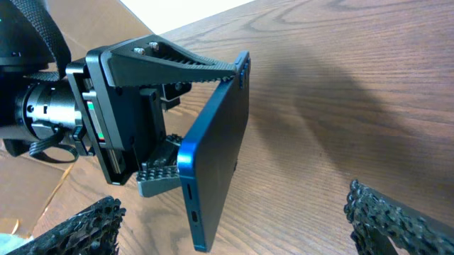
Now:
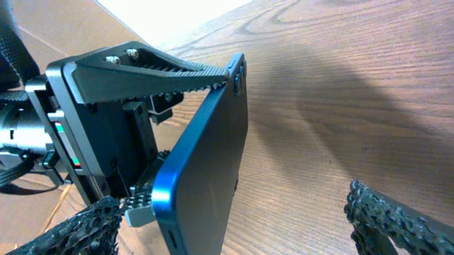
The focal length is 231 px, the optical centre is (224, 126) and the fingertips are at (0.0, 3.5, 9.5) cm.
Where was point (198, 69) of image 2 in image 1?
[210, 63]
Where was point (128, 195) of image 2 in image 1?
[140, 170]
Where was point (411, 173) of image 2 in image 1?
[392, 168]
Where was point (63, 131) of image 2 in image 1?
[93, 109]
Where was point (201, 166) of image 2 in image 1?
[212, 143]
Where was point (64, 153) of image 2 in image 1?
[91, 128]
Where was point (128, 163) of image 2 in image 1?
[142, 142]
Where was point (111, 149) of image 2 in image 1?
[131, 127]
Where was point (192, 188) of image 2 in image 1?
[206, 158]
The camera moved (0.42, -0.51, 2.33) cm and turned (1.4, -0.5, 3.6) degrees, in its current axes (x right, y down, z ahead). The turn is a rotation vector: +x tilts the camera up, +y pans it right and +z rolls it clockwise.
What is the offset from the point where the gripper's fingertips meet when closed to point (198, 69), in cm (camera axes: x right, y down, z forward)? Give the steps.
Match in image 1: (210, 63)
Lens distortion: small
Corrected for the turn = (210, 63) rotated by (-1.4, 0.5, -3.6) degrees = (208, 70)
Disparity in x = 208 - 198 = 10 px
Pixels from centre = 208 - 224 = -16 px
Depth = (focal length * move right - pixels from centre * move ahead) / disparity = (231 * 0.42 - (-16) * 2.33) / 10 = (97.02 - (-37.28)) / 10 = 134.3 / 10 = 13.4 cm
Right of the camera = (x - centre x) * depth / focal length = (198 - 224) * 13.4 / 231 = -1.5 cm
Down from the camera = (y - centre y) * depth / focal length = (69 - 126) * 13.4 / 231 = -3.3 cm
From the fingertips = (right, down, depth) - fingertips = (-1.5, -3.3, 13.4) - (0.0, 3.5, 9.5) = (-1.5, -6.8, 3.9) cm
Between the fingers? no
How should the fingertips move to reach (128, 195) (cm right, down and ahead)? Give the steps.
Match in image 1: (140, 170)
Lens distortion: small
Corrected for the turn = (140, 170) rotated by (-1.4, 0.5, -3.6) degrees = (145, 181)
Disparity in x = 145 - 128 = 17 px
Pixels from centre = 145 - 224 = -79 px
Depth = (focal length * move right - pixels from centre * move ahead) / disparity = (231 * 0.42 - (-79) * 2.33) / 17 = (97.02 - (-184.07)) / 17 = 281.09 / 17 = 16.5 cm
Right of the camera ≈ -7.0 cm
Down from the camera ≈ 5.0 cm
From the fingertips = (right, down, depth) - fingertips = (-7.0, 5.0, 16.5) - (0.0, 3.5, 9.5) = (-7.0, 1.5, 7.0) cm
Between the fingers? no
